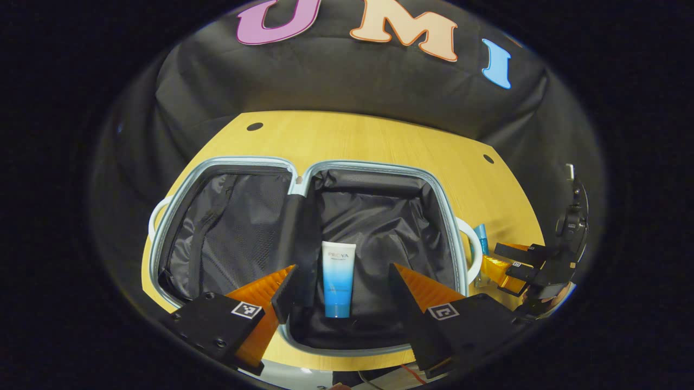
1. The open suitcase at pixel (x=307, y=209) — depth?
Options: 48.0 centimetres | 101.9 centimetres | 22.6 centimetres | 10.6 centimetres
22.6 centimetres
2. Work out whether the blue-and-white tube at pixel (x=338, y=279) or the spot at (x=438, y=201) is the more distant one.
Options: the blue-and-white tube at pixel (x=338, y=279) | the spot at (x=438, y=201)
the spot at (x=438, y=201)
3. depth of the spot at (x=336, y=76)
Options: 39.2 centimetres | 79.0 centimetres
39.2 centimetres
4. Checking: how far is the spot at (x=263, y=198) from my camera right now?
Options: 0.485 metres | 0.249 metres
0.249 metres
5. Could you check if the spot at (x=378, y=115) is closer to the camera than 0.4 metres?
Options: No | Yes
No
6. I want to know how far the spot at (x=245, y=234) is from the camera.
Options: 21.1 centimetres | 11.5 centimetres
21.1 centimetres
